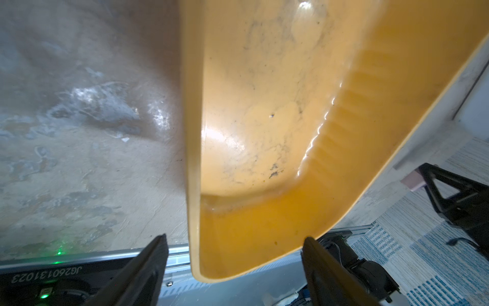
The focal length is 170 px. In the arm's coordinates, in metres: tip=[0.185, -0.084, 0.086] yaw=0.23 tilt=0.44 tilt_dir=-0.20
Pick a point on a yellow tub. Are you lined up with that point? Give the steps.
Yellow tub: at (313, 83)
Spot straight below the gripper: (205, 162)
Offset right in the picture ≈ 0.097 m
Offset up in the picture ≈ 0.052 m
Picture right, in the arm's axes = (cos(yaw), sin(yaw)) = (cos(0.23), sin(0.23)) = (0.974, 0.228)
Picture up, in the arm's axes = (-sin(yaw), cos(yaw)) = (-0.228, 0.974)
Move = offset right × picture right + offset up × picture up = 0.097 × (0.974, 0.228) + 0.052 × (-0.228, 0.974) = (0.083, 0.073) m
Target = tip + move = (0.185, -0.084) + (0.083, 0.073) = (0.268, -0.011) m
Distance to move = √(0.083² + 0.073²) = 0.111 m
Lined up (within 0.02 m)? 0.111 ≥ 0.02, so no
